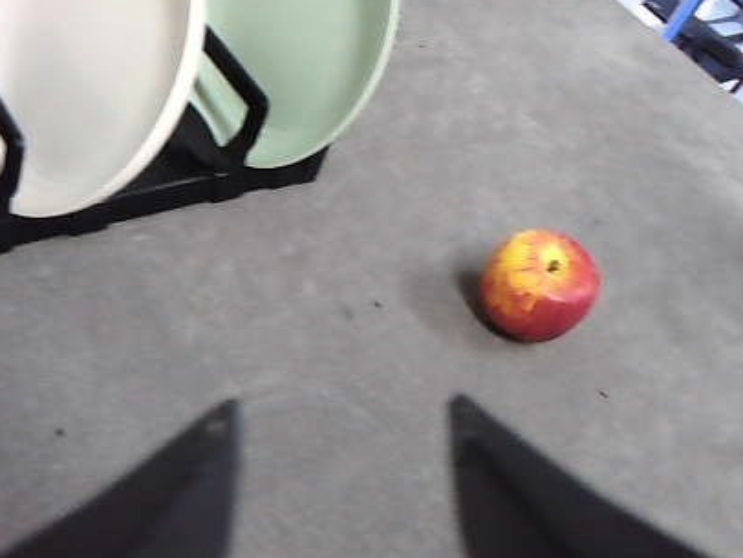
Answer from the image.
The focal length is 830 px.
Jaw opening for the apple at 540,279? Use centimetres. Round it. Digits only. 8
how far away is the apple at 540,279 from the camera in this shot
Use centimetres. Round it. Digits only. 54
